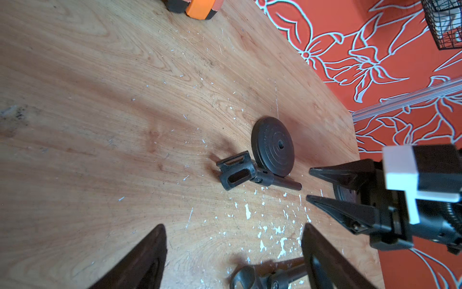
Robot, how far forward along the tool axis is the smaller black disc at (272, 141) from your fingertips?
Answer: I'd say 8.1 in.
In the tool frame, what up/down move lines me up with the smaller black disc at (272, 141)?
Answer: Move 2.0 in down.
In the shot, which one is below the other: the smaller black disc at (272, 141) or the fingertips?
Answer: In the shot, the fingertips are below the smaller black disc at (272, 141).
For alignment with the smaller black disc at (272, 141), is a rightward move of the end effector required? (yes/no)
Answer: Yes.
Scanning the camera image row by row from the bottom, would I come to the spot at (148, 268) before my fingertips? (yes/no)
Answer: Yes.
